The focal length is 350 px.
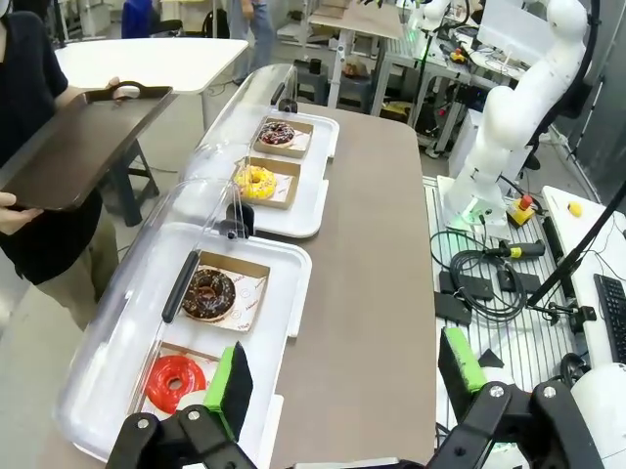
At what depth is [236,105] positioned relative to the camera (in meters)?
0.715

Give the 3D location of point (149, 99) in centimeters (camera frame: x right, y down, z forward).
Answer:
(-36.3, -31.3, 69.2)

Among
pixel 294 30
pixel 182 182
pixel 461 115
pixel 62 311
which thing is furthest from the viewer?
pixel 294 30

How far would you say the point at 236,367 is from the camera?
0.400 ft

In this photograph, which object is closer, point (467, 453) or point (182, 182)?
point (467, 453)

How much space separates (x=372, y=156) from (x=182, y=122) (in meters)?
2.062

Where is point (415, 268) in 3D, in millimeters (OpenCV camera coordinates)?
(206, 58, 688)

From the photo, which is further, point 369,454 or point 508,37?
point 508,37

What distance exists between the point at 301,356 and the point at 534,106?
0.749 metres

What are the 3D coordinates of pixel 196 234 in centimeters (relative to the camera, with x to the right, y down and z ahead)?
(-14.7, -0.6, 43.4)

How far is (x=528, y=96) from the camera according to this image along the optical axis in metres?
0.680

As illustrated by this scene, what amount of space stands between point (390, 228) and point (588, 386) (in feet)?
1.673

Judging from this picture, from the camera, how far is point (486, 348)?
741 millimetres

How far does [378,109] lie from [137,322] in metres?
2.370

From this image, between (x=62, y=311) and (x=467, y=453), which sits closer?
(x=467, y=453)

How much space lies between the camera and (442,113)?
267.0 cm

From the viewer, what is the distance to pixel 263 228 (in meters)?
0.671

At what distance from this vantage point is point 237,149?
0.583m

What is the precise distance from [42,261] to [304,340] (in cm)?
67.1

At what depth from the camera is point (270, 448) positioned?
422mm

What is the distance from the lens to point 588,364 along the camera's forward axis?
0.697 m

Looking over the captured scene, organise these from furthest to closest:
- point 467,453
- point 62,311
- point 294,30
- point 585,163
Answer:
1. point 294,30
2. point 585,163
3. point 62,311
4. point 467,453

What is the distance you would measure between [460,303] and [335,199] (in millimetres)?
391
